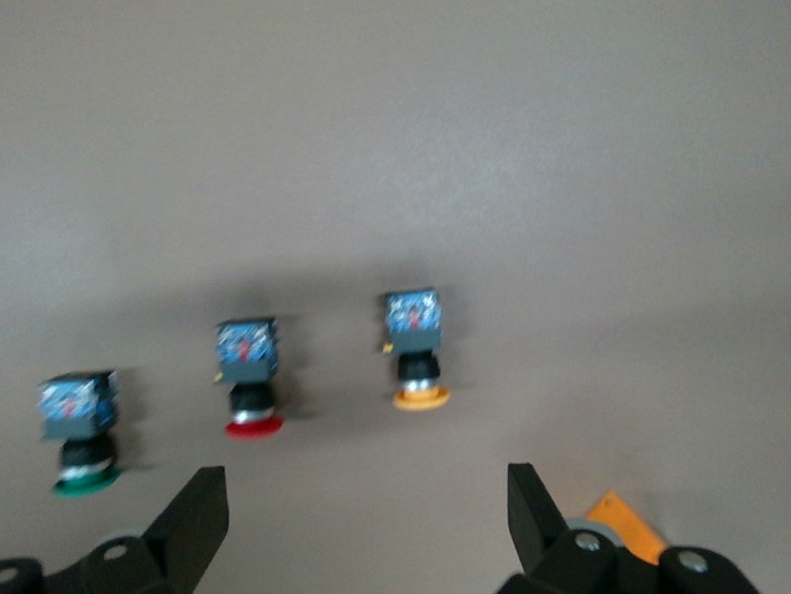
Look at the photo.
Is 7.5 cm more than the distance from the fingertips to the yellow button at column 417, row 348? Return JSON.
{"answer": false}
